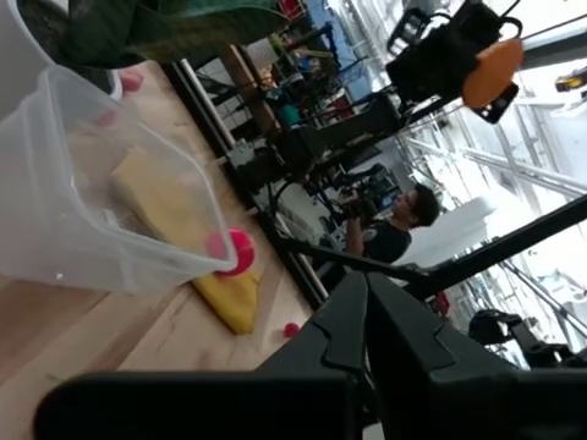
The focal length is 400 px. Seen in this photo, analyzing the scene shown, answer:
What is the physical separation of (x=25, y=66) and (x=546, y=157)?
4.024 meters

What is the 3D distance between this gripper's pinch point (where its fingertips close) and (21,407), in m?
0.225

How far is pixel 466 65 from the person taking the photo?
1.531 feet

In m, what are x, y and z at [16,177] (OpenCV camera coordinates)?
(-0.156, -0.024, 0.241)

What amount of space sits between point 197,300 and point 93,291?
0.138 m

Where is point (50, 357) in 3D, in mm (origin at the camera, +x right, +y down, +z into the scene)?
(-150, 86, 260)

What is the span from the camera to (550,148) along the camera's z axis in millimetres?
3304

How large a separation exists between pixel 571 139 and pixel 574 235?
3.214 ft

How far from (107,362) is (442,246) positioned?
3.642 metres

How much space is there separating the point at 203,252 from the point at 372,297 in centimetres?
29.7

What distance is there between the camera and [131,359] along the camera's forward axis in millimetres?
315

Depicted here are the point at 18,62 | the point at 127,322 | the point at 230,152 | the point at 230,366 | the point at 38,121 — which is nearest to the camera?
the point at 38,121

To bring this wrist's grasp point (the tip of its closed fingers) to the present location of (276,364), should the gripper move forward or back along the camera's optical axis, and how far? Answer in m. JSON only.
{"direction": "back", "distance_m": 0.048}

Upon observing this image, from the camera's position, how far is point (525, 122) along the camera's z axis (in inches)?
137.66

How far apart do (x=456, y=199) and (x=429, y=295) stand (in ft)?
13.108

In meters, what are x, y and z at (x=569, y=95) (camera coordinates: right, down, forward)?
(2.073, -0.937, 2.770)

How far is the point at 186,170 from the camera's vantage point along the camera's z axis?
400 millimetres

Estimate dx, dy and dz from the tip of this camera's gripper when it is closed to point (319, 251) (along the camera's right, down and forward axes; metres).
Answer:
(0.032, 0.041, 0.672)

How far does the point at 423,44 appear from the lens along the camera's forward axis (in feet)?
1.589

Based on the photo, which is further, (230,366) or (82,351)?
(230,366)

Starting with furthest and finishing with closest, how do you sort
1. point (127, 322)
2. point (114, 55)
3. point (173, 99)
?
1. point (173, 99)
2. point (127, 322)
3. point (114, 55)

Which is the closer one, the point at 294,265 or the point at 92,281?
the point at 92,281

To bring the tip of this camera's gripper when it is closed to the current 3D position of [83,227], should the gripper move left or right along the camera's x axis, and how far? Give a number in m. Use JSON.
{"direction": "left", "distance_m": 0.132}

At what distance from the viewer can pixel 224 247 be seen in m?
0.356

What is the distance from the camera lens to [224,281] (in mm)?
488

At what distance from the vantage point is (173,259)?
0.286 metres
